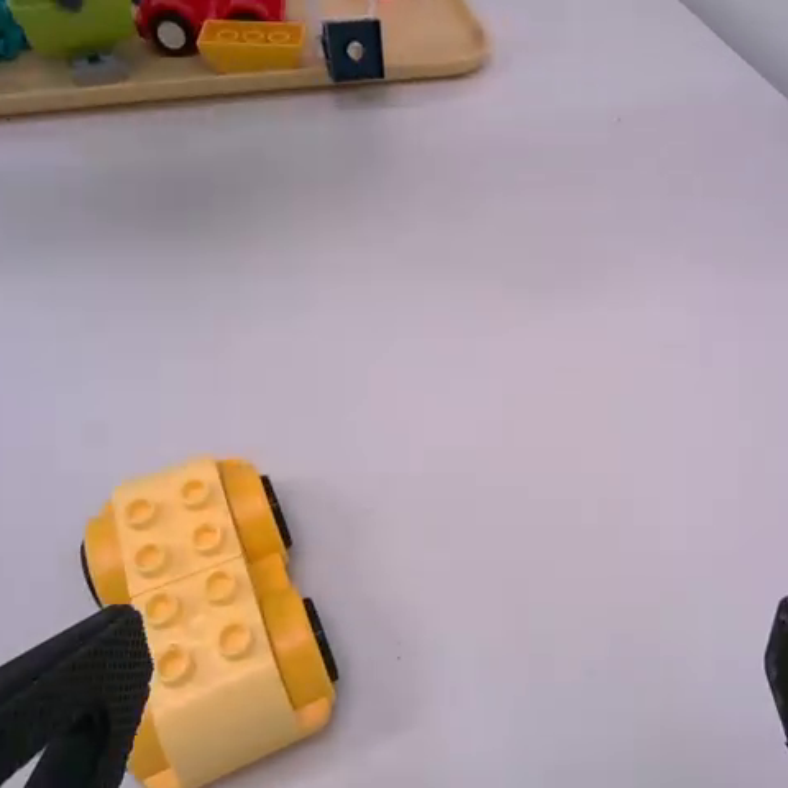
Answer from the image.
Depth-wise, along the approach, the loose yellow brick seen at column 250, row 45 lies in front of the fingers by 38.2 centimetres.
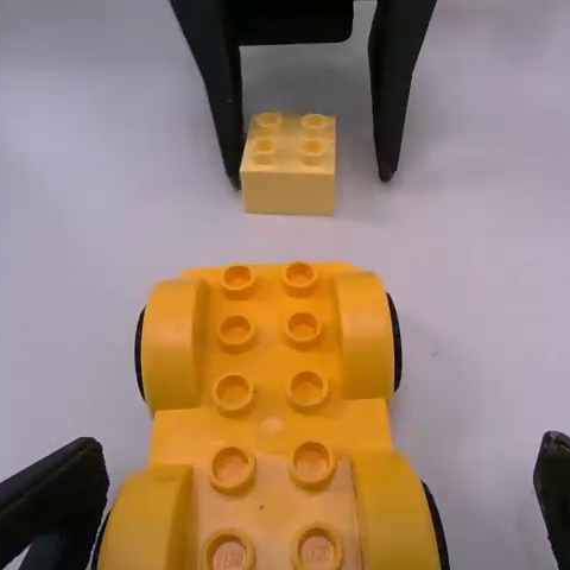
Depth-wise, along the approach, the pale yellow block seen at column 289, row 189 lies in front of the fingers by 9.2 centimetres.
